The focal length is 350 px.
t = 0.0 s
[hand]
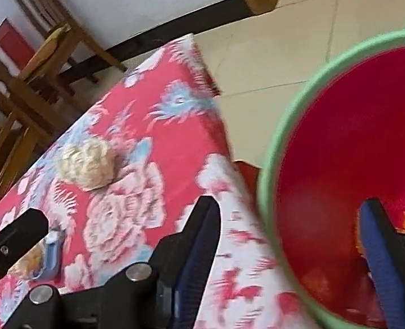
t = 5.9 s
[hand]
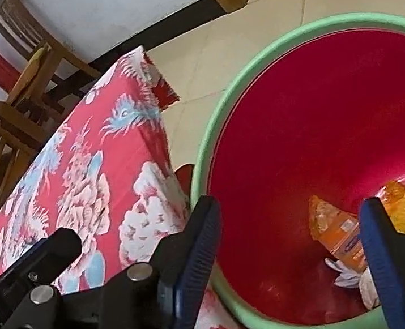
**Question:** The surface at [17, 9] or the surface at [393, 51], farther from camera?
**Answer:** surface at [17, 9]

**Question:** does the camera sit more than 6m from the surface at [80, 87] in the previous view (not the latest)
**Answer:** Nope.

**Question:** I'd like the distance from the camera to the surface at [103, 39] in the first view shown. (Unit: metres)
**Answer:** 2.01

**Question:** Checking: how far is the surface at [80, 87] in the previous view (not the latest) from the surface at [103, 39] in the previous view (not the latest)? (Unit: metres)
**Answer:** 0.50

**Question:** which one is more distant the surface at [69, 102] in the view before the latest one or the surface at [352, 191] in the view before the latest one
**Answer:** surface at [69, 102] in the view before the latest one

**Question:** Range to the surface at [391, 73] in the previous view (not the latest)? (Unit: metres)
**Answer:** 0.27

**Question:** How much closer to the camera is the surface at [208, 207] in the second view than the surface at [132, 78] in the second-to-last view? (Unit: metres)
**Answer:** 0.36

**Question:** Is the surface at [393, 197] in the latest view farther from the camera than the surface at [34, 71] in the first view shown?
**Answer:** Nope.

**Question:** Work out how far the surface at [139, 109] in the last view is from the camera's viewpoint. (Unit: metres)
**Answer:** 0.38

